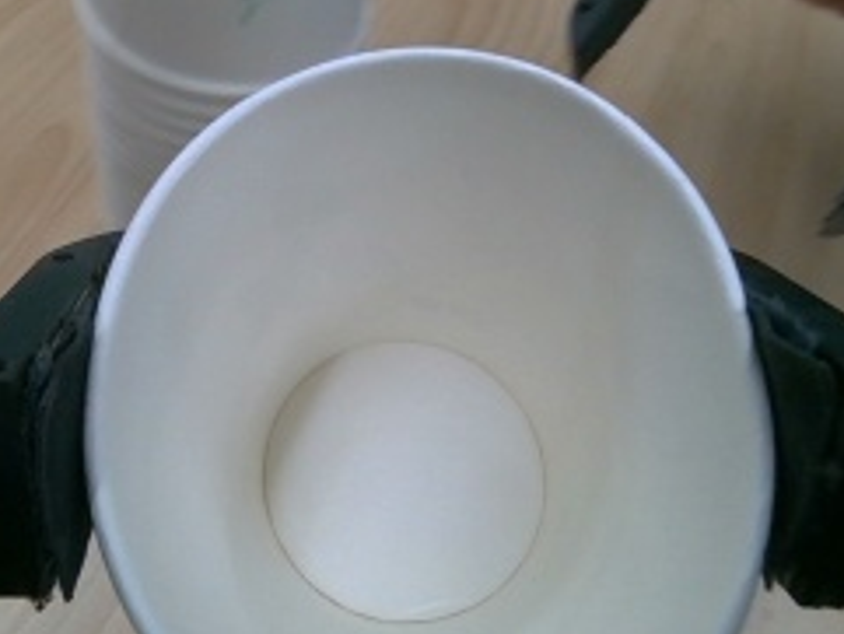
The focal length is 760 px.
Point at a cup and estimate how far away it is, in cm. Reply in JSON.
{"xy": [429, 436], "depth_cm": 12.5}
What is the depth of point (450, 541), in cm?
11.6
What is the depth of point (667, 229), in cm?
8.3
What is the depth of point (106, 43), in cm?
17.7
